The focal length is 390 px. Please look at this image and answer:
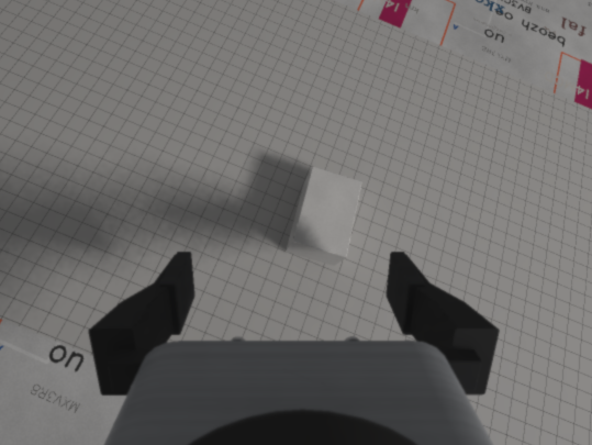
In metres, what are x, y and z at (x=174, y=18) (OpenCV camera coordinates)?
(-0.085, -0.143, 0.267)

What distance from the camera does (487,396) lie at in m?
0.230

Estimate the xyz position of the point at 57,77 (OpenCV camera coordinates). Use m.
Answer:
(-0.150, -0.091, 0.239)

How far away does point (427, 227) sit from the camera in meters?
0.254

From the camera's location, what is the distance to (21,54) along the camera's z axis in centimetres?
23.9

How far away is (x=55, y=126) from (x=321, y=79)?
173mm

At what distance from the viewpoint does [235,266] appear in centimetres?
22.5

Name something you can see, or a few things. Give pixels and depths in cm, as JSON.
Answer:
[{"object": "block", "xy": [324, 217], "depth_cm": 21.6}]

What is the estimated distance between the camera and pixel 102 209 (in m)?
0.221

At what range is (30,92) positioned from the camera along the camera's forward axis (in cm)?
23.3

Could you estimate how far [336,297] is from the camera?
231 mm

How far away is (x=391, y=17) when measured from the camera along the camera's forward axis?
0.305 m

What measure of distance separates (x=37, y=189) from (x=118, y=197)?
0.044 m

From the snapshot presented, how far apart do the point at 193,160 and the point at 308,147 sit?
7.3cm
